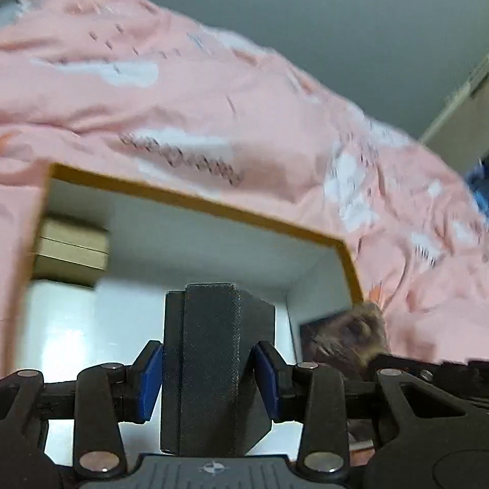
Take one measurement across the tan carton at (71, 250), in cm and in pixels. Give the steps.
True span: about 5.3 cm
Endpoints: (66, 283), (76, 222)
Apparent span = sqrt((76 - 66)^2 + (283 - 222)^2) = 62 px
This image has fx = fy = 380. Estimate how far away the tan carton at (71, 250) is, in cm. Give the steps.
Distance from the camera = focal length * true span / apparent span = 380 * 5.3 / 62 = 32.5 cm
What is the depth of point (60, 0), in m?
0.643
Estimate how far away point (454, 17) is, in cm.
140.9
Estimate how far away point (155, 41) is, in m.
0.705
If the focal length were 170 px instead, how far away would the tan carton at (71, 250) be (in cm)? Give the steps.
Distance from the camera = focal length * true span / apparent span = 170 * 5.3 / 62 = 14.5 cm
